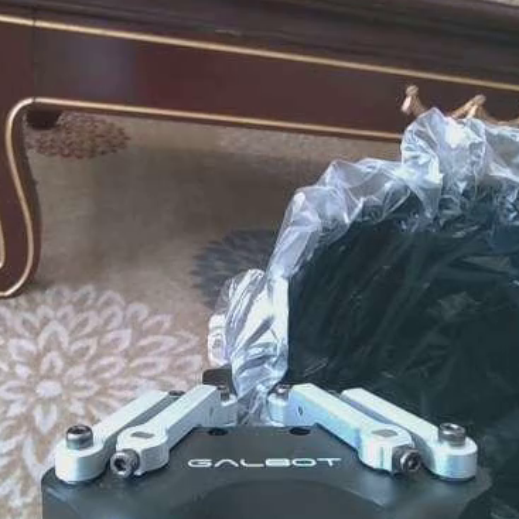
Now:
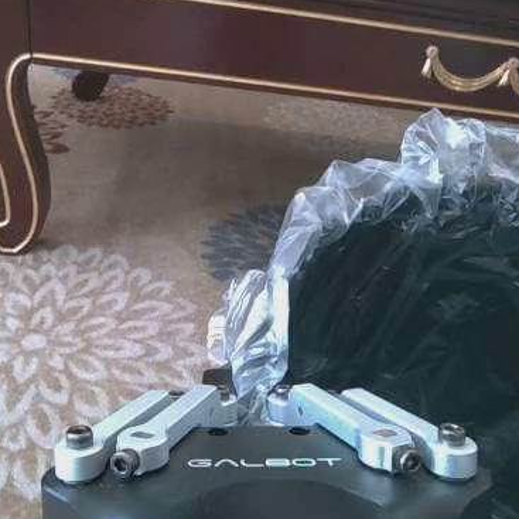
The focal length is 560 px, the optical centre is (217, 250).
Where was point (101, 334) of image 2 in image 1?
[113, 374]
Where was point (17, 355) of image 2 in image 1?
[35, 404]
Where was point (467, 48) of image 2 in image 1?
[441, 87]
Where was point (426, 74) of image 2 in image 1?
[406, 110]
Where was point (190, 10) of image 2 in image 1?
[194, 55]
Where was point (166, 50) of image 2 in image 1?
[169, 93]
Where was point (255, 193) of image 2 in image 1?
[227, 218]
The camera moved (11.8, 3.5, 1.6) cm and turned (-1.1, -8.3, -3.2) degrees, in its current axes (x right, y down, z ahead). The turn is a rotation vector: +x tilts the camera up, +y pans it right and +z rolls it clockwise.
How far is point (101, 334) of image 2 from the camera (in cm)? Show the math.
In image 1: (113, 374)
Lens distortion: small
With the camera's turn undone = (113, 374) rotated by (1.1, 8.3, 3.2) degrees = (189, 357)
Parallax in x = 189 − 101 = 88 px
Pixels from centre = 189 − 217 = -28 px
Depth = (focal length × move right − pixels from centre × move ahead) / parallax = (560 × 11.8 − (-28) × 1.6) / 88 = (6608 − (-44.8)) / 88 = 6652.8 / 88 = 75.6 cm
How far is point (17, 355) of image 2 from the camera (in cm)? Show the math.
In image 1: (35, 404)
Lens distortion: small
With the camera's turn undone = (35, 404) rotated by (1.1, 8.3, 3.2) degrees = (114, 379)
Parallax in x = 114 − 17 = 97 px
Pixels from centre = 114 − 217 = -103 px
Depth = (focal length × move right − pixels from centre × move ahead) / parallax = (560 × 11.8 − (-103) × 1.6) / 97 = (6608 − (-164.8)) / 97 = 6772.8 / 97 = 69.8 cm
